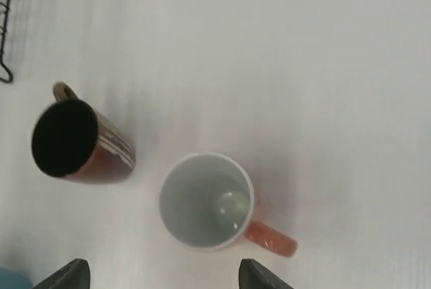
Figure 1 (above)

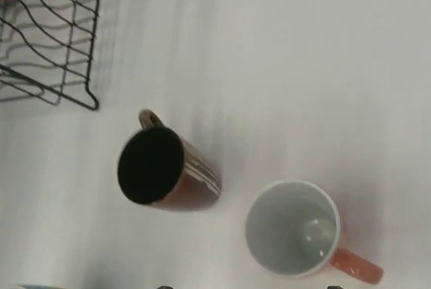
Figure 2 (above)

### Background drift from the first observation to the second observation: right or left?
right

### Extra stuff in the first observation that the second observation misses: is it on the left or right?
right

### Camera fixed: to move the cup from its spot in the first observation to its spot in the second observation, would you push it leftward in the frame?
no

